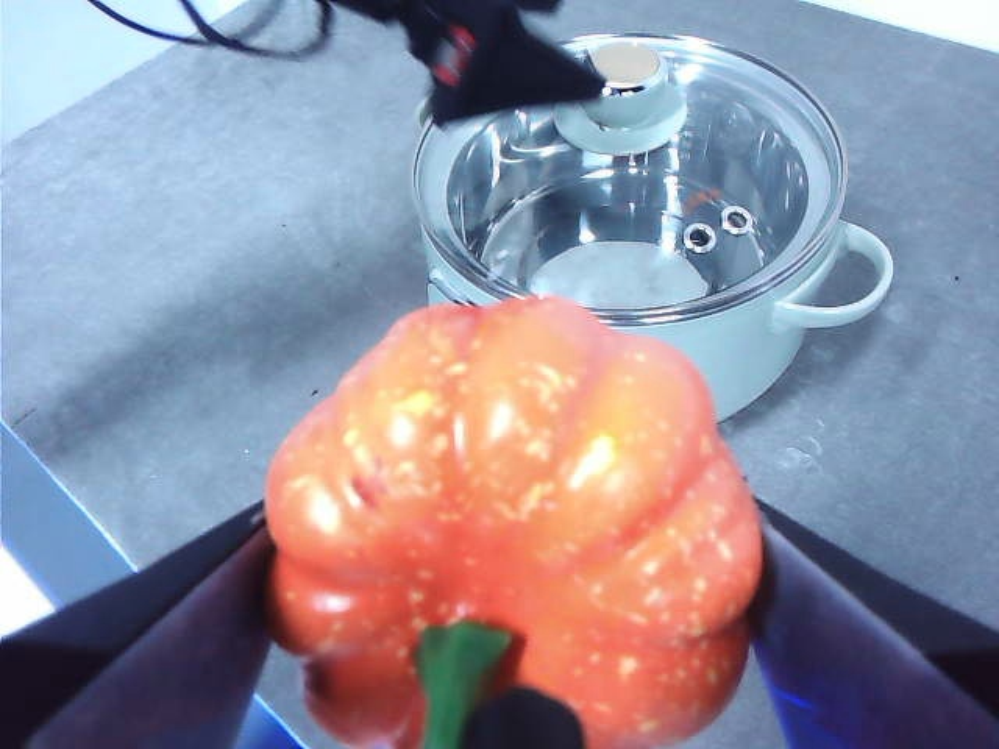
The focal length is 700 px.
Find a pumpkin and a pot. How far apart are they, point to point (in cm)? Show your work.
Pumpkin: at (515, 532), depth ≈ 8.4 cm
Pot: at (711, 351), depth ≈ 35.9 cm
Gap across the image ≈ 10.5 cm
Depth gap = 35.9 − 8.4 = 27.5 cm
Total distance = √(gap across the image² + depth gap²) = √(10.5² + 27.5²) = 29.4 cm
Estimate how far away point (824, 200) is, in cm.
37.1
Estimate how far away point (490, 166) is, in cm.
47.5
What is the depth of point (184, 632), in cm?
7.8
